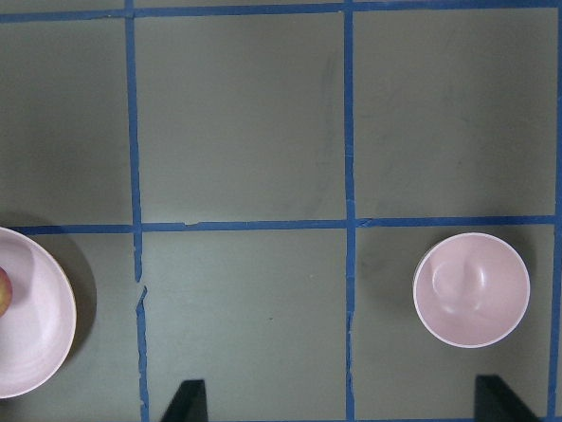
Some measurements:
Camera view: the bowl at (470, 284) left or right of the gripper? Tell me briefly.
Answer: Right!
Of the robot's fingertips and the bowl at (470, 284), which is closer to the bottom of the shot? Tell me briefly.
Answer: The robot's fingertips are nearer the bottom of the shot than the bowl at (470, 284).
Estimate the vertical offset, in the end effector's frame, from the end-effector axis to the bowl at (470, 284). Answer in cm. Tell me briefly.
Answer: Go 4.1 centimeters down.
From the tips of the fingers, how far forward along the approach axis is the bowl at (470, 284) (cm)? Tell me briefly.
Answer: Approximately 34.2 centimeters.
